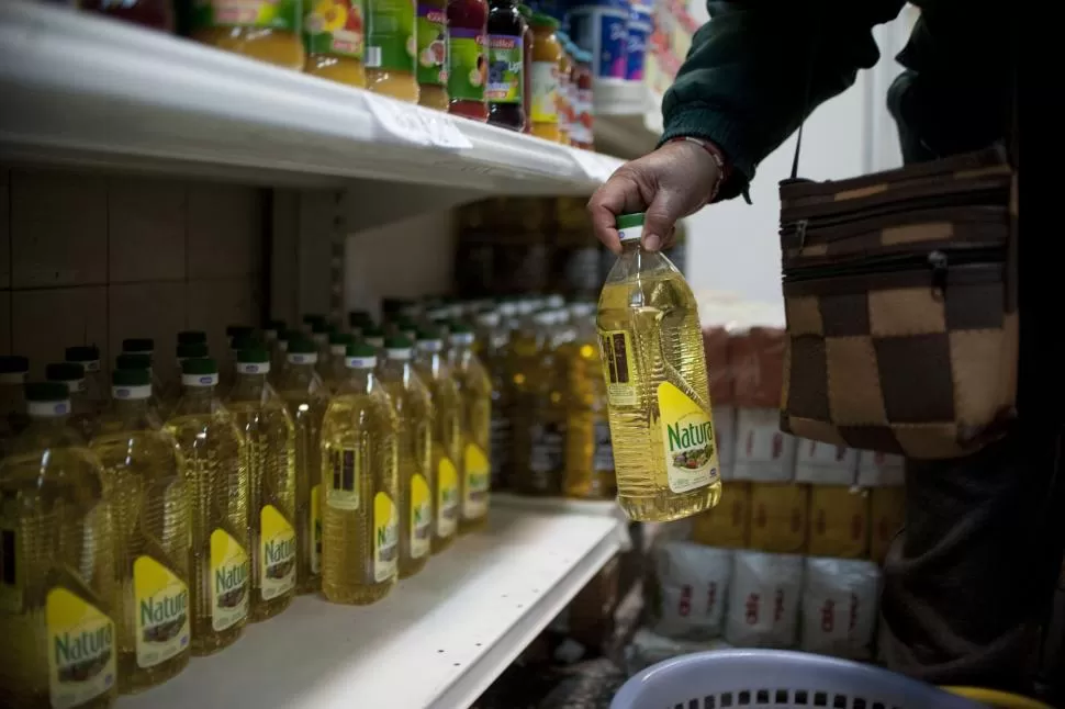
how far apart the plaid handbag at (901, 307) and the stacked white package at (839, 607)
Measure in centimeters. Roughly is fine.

79

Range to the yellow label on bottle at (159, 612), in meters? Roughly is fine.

1.24

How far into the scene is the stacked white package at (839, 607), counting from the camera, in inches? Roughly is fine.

78

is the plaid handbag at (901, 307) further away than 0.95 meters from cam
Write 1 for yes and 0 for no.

1

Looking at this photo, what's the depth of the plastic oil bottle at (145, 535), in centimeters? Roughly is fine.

125

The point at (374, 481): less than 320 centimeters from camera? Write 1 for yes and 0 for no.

1

